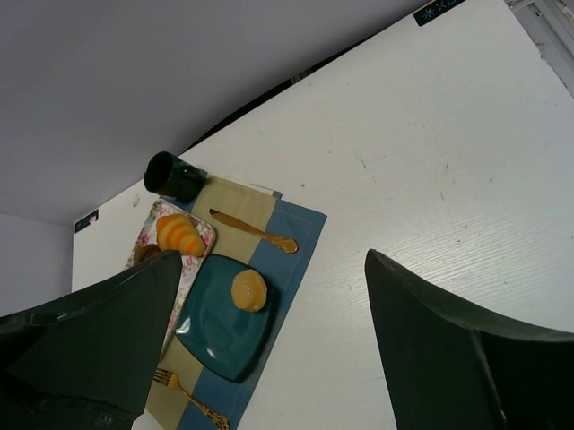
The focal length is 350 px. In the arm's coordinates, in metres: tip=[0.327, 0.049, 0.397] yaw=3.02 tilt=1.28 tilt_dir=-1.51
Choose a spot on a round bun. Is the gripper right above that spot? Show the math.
Round bun: at (249, 290)
Going straight down, the gripper lands at: (437, 316)
Error right in the picture ≈ -0.264 m
Error up in the picture ≈ 0.045 m
Picture right, in the arm's axes = (cos(yaw), sin(yaw)) = (cos(3.02), sin(3.02)) = (-0.993, 0.121)
Picture up, in the arm's axes = (-sin(yaw), cos(yaw)) = (-0.121, -0.993)
Move = error right × picture right + error up × picture up = -0.264 × (-0.993, 0.121) + 0.045 × (-0.121, -0.993) = (0.257, -0.077) m
Goal = tip + move = (0.327, 0.049) + (0.257, -0.077) = (0.584, -0.028) m
Length of the move = √(0.257² + (-0.077)²) = 0.268 m
Lined up (within 0.02 m)? 0.268 ≥ 0.02, so no
